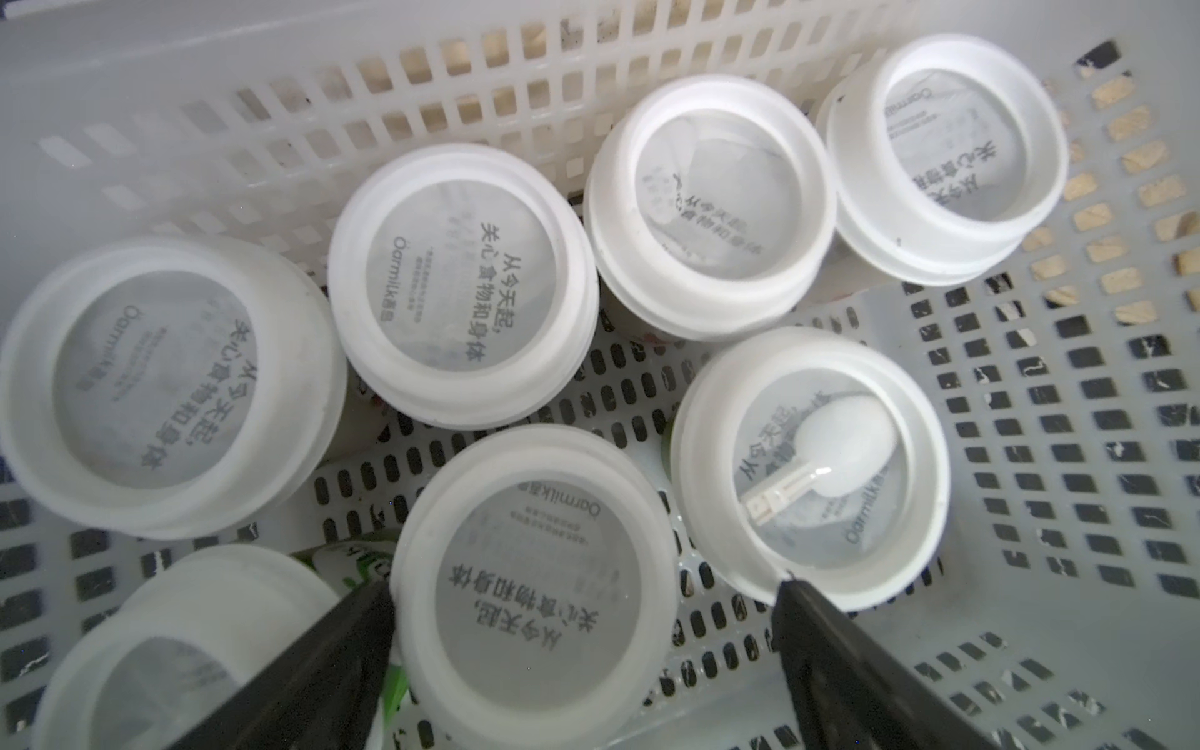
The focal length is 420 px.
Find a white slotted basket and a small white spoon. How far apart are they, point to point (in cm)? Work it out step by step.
White slotted basket: at (194, 118), depth ≈ 9.9 cm
Small white spoon: at (847, 435), depth ≈ 11.2 cm
Gap in the image plane ≈ 17.9 cm
Depth gap = 11.2 - 9.9 = 1.3 cm
Straight-line distance = √(gap in the image plane² + depth gap²) = √(17.9² + 1.3²) = 17.9 cm
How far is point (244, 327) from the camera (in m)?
0.101
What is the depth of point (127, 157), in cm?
10.2
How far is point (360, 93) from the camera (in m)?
0.106
